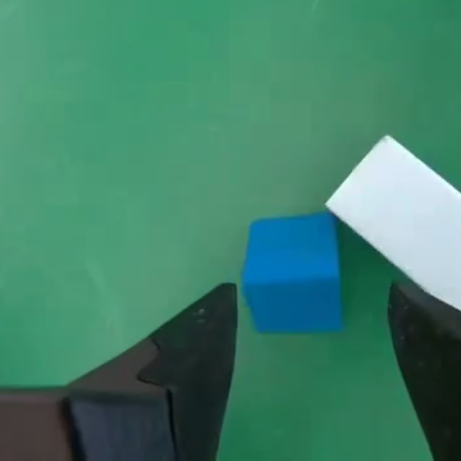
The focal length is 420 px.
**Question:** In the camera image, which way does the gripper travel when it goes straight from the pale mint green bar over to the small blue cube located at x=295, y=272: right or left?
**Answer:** left

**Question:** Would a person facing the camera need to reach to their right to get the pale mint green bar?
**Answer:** no

